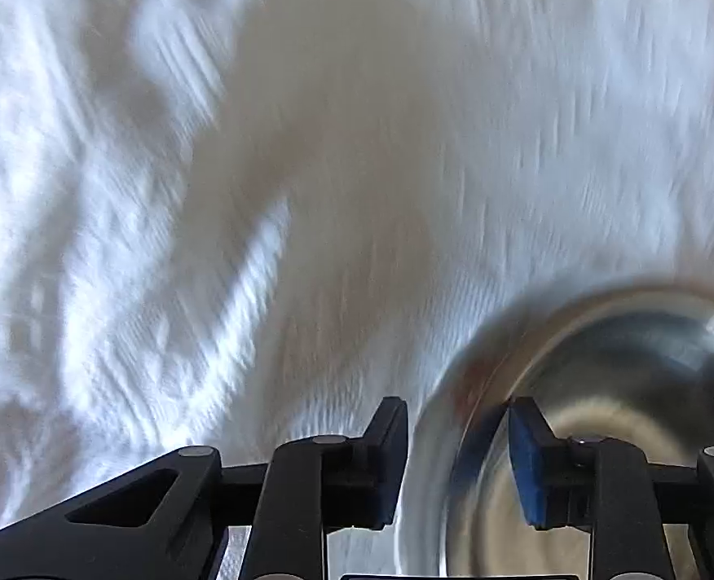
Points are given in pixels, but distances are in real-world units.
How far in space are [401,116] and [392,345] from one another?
9.4cm

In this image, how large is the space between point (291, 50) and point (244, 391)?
117 mm

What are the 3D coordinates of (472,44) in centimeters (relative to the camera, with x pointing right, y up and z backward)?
(5.1, 11.3, -26.0)

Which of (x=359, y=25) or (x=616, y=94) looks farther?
(x=616, y=94)

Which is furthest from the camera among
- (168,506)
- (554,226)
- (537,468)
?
(554,226)

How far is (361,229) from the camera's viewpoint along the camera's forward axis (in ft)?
0.717

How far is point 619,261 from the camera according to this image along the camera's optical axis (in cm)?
25.8

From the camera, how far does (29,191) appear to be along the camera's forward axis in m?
0.168

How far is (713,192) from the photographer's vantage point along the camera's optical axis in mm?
290

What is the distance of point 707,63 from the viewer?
11.73 inches

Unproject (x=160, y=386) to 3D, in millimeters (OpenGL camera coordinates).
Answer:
(-60, -29, -176)

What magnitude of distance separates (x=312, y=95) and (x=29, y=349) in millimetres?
131

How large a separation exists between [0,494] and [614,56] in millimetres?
338

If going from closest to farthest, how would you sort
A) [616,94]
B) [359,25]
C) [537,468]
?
[537,468], [359,25], [616,94]

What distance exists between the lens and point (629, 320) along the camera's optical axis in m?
0.182

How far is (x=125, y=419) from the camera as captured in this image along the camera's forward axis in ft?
0.570

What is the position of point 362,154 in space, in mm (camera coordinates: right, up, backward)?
(1, 51, -226)

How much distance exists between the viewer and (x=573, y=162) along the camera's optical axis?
270mm

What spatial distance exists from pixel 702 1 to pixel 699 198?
0.128 m

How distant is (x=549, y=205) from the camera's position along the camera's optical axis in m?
0.259

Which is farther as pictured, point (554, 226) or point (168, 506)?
point (554, 226)

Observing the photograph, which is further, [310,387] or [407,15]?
[407,15]
